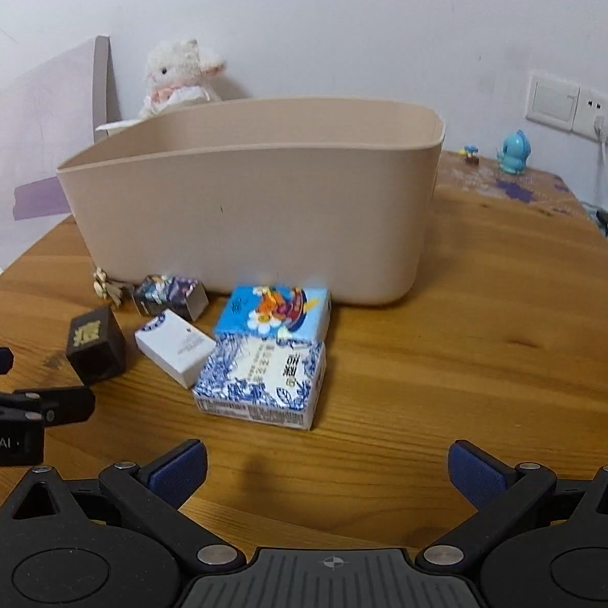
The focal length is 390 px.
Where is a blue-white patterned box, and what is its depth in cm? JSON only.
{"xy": [261, 377], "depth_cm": 19.8}
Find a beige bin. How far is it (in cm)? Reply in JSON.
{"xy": [259, 199], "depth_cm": 20.5}
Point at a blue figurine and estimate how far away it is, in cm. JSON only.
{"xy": [514, 153], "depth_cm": 48.0}
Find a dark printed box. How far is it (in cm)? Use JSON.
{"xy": [171, 295], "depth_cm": 25.0}
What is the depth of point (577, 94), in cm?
42.4
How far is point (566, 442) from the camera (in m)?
0.188
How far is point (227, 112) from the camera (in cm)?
34.1
